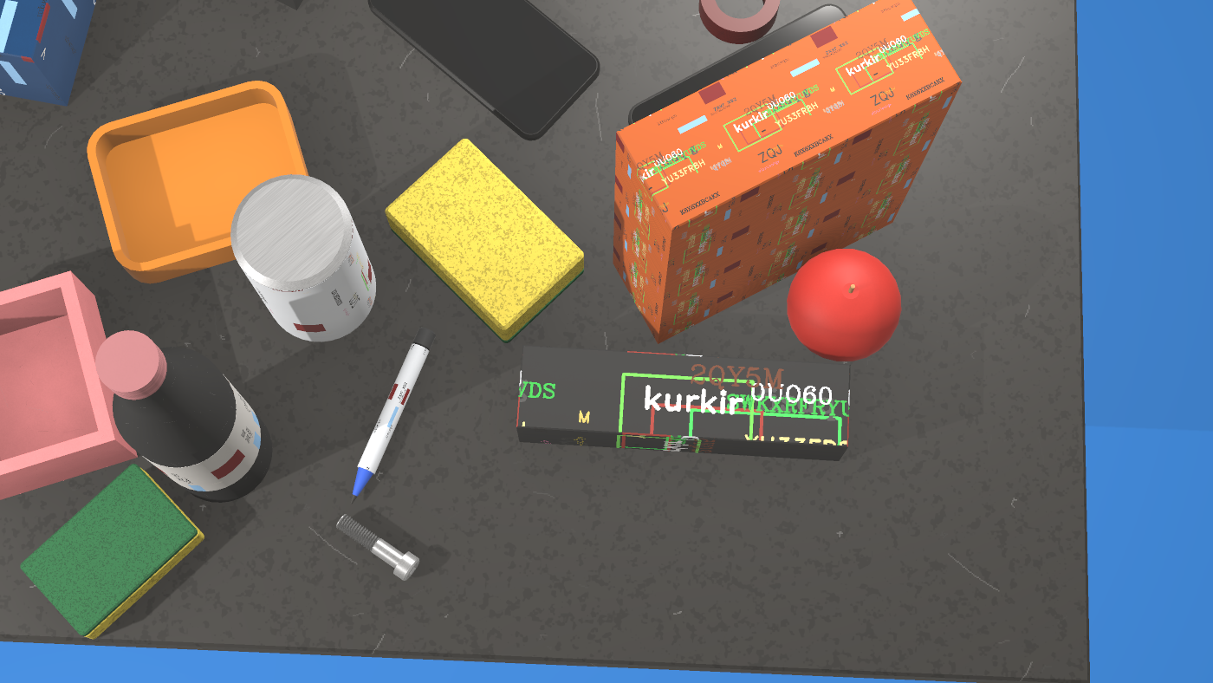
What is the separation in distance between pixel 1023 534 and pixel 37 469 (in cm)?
56.8

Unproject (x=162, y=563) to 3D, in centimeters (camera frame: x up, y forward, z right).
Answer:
(-12.6, 107.9, -25.2)

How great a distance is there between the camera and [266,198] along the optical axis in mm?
1031

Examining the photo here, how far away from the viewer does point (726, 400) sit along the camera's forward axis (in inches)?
42.66

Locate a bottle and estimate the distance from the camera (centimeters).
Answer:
(184, 417), 95.6 centimeters

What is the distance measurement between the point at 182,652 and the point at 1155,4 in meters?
1.189

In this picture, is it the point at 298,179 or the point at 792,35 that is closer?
the point at 298,179

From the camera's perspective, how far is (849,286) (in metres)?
1.083

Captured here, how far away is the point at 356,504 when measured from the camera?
1.113m

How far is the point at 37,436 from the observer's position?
3.672ft

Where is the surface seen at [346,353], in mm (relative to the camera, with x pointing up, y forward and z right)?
(-7, 1135, -156)

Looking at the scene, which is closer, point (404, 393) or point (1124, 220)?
point (404, 393)

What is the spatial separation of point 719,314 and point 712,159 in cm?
23.0

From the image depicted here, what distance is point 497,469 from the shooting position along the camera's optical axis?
44.04 inches

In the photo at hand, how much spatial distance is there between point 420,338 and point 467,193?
90mm

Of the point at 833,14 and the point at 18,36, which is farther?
the point at 833,14

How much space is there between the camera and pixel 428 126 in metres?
1.170

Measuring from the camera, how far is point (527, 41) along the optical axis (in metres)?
1.175

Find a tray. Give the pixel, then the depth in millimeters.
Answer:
[189,176], 1159 millimeters
